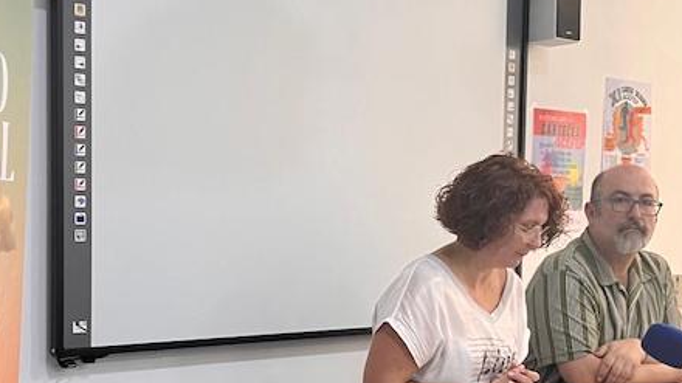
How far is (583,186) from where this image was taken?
163 inches

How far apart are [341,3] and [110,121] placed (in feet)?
2.96

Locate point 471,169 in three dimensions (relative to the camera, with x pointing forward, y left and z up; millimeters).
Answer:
(2479, -299, 48)

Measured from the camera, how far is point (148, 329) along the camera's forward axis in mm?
2907

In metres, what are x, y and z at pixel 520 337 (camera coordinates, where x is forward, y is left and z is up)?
(2.51, -0.42, -0.34)

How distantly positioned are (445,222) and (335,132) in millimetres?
949

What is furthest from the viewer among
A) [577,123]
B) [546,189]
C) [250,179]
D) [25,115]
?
[577,123]

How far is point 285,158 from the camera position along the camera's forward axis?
323 centimetres

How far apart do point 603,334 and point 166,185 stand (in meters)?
1.23

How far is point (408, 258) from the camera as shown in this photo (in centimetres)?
358

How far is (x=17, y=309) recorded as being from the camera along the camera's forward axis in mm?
1412

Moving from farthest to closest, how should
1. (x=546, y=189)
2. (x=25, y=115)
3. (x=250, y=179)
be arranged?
(x=250, y=179) → (x=546, y=189) → (x=25, y=115)

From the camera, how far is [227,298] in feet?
10.1

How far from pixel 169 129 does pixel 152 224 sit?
0.27 metres

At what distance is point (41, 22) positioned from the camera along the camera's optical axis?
2.72 metres

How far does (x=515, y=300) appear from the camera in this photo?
8.28 feet

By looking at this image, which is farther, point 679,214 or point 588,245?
point 679,214

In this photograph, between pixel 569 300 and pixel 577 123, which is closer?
pixel 569 300

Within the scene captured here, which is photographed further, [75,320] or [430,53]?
[430,53]

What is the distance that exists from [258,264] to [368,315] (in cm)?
50

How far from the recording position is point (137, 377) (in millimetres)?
2935

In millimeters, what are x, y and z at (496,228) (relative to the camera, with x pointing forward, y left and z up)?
(2386, -344, -84)

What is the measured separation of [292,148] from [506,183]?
990 mm
